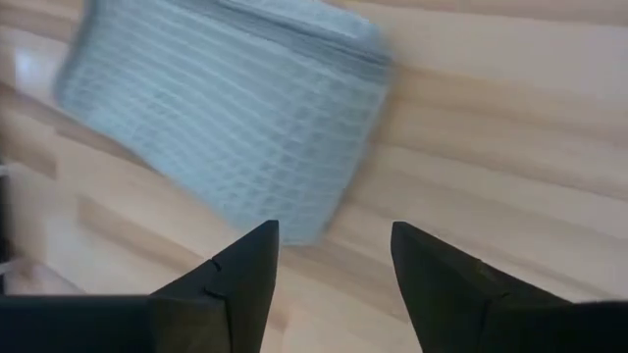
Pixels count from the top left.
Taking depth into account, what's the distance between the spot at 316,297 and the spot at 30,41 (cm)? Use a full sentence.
The vector from the spot at 316,297 to the spot at 30,41 has a length of 31.7 cm.
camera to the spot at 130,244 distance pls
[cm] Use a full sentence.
As far as I can tell, the spot at 130,244 is 25.9 cm from the camera.
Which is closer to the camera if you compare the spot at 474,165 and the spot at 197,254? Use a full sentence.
Of the spot at 197,254 and the spot at 474,165, the one nearer the lens is the spot at 474,165.
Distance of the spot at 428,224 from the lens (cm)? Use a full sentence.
The photo places the spot at 428,224 at a depth of 15.4 cm.
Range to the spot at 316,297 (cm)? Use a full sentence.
The distance between the lens and the spot at 316,297 is 18.9 cm.
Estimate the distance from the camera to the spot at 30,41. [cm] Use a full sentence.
From the viewpoint of this photo, the spot at 30,41 is 27.0 cm away.
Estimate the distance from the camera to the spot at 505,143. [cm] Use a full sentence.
The distance between the lens and the spot at 505,143 is 13.4 cm.
